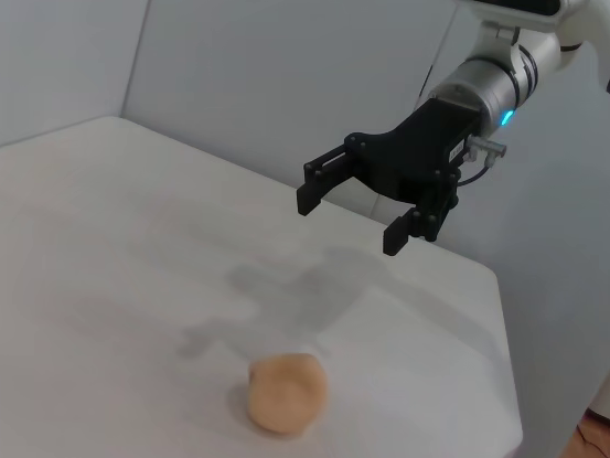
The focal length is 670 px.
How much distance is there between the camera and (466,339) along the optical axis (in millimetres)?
703

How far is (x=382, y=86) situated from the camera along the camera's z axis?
0.869 meters

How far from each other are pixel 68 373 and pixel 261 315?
0.631 ft

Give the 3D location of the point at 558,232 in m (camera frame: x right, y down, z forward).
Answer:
(0.335, 0.004, 0.890)

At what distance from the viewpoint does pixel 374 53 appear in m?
0.856

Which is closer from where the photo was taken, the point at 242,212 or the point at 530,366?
the point at 242,212

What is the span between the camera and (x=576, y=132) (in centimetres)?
84.2

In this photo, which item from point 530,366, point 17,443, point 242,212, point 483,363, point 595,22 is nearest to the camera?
point 17,443

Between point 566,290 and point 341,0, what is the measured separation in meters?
0.487

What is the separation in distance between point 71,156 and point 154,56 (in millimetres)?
217

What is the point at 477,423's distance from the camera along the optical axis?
568 mm

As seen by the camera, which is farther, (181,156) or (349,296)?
(181,156)

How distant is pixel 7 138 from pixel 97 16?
180mm

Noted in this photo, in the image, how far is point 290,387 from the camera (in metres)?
0.463

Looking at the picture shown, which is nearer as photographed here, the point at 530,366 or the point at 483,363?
the point at 483,363

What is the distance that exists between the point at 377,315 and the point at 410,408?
0.143m

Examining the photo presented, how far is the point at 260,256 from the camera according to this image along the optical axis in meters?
0.707

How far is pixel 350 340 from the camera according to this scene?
61.7 cm

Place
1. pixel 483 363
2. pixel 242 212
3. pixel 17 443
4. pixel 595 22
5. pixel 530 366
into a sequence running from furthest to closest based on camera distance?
1. pixel 530 366
2. pixel 242 212
3. pixel 483 363
4. pixel 595 22
5. pixel 17 443

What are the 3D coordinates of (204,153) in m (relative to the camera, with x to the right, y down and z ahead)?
(-0.140, -0.105, 0.936)

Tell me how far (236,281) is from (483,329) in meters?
0.286

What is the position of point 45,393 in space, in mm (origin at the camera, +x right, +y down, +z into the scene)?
(-163, 103, 428)

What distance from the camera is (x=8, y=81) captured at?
2.204 ft
